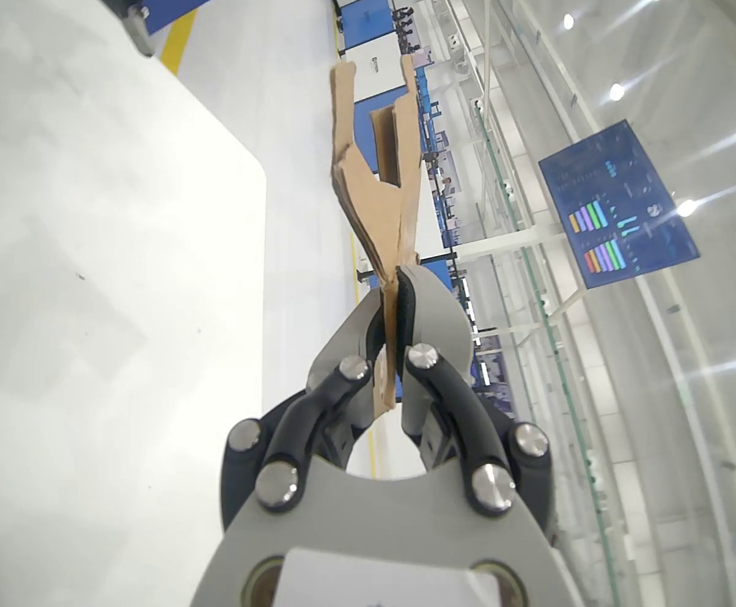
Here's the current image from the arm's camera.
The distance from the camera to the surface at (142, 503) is 0.42 meters.
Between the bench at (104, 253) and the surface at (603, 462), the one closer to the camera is the bench at (104, 253).
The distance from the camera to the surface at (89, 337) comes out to 0.40 meters.
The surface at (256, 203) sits 0.85 meters from the camera.
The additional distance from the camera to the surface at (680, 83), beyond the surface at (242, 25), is 0.45 meters.
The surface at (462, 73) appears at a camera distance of 4.77 meters.
